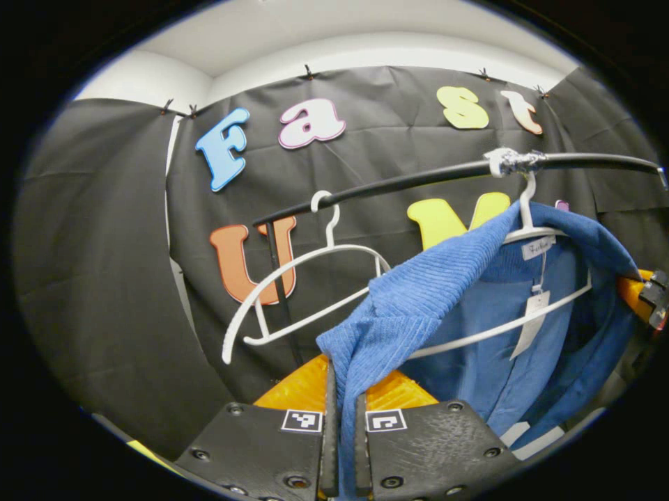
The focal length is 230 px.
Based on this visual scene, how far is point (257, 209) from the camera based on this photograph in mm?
610

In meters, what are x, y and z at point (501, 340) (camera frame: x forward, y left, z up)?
(0.149, -0.156, -0.096)

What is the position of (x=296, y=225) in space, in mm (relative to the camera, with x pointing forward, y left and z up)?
(597, 104, 79)

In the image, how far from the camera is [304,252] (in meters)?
0.60

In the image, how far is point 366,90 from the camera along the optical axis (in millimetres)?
539

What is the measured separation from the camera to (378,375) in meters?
0.09

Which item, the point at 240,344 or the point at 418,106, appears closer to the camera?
the point at 418,106

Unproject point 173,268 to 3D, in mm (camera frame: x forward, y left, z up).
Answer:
(604, 545, -66)

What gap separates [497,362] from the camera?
149 mm

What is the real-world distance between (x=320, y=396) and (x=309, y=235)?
1.742 ft

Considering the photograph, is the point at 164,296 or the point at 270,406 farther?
the point at 164,296

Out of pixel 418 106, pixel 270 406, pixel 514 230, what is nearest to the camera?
pixel 270 406

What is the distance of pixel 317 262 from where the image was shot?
597 mm

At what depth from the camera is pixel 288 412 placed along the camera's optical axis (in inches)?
2.38

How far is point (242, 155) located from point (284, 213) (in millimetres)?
422

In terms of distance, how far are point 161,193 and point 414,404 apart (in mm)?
852

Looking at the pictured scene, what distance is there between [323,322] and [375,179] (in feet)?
1.54

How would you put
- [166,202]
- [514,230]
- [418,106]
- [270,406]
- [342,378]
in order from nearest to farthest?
[270,406]
[342,378]
[514,230]
[418,106]
[166,202]

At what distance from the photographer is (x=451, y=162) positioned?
533mm

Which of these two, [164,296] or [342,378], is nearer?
[342,378]

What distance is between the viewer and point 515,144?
47.3 cm

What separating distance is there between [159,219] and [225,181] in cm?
26.8

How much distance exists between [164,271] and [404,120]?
90.2cm
